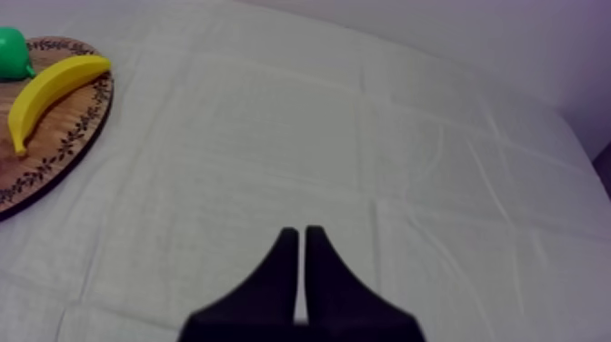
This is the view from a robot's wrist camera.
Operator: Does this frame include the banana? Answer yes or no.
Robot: Yes.
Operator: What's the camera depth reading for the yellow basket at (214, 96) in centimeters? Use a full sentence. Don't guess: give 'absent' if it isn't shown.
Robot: absent
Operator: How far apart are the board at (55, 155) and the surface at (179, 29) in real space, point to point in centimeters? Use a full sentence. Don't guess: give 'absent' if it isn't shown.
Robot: The distance separating the board at (55, 155) and the surface at (179, 29) is roughly 28.2 centimeters.
